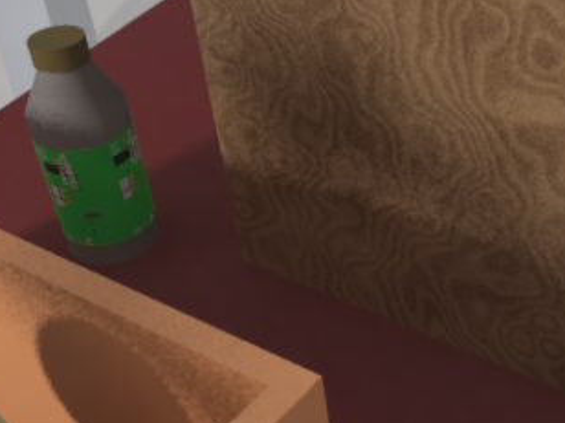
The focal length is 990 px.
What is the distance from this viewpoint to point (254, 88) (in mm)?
509

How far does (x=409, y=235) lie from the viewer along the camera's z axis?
0.490 metres

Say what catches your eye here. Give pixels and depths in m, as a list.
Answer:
- bottle [88,151]: 0.566 m

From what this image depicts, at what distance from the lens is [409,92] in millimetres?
440

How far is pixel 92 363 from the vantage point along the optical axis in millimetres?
336

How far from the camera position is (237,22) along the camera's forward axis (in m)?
0.491

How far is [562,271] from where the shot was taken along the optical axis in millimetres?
436
